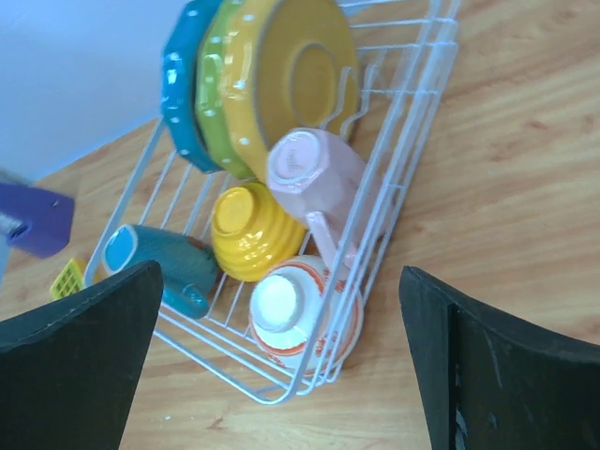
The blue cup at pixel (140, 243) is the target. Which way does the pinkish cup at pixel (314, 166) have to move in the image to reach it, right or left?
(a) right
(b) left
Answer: b
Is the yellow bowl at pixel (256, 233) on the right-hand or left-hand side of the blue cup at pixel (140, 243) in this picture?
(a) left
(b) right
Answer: b
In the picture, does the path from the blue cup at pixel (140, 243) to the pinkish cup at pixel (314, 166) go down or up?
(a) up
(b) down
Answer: a
